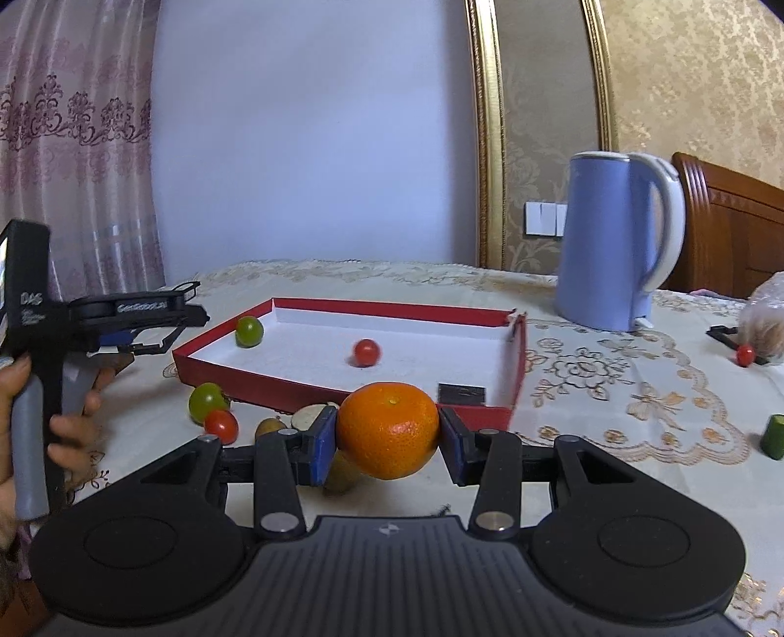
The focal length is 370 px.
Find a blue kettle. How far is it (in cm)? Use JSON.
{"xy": [613, 245], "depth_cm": 38.5}
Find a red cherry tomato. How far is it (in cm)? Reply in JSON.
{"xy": [366, 352], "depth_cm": 34.9}
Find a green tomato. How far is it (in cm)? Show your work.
Location: (249, 332)
Edges: (246, 348), (253, 316)
Apparent span = √((253 - 246)² + (348 - 316)²) = 33 px
True span ≈ 3.8 cm
Depth = focal length · true span / apparent span = 370 · 3.8 / 33 = 42.6 cm
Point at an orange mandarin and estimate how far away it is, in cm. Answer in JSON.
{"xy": [388, 430], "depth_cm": 12.0}
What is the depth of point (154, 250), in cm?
125.2
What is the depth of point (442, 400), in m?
0.238
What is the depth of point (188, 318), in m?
0.238
